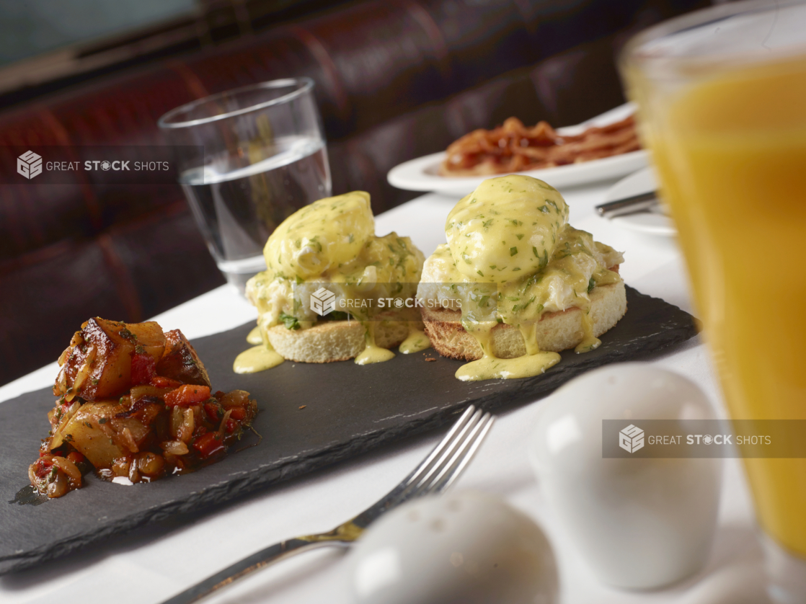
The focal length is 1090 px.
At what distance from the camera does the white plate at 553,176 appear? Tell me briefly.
The white plate at 553,176 appears at a camera distance of 89.0 cm.
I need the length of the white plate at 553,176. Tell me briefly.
Lengthwise, the white plate at 553,176 comes in at around 22.0 cm.
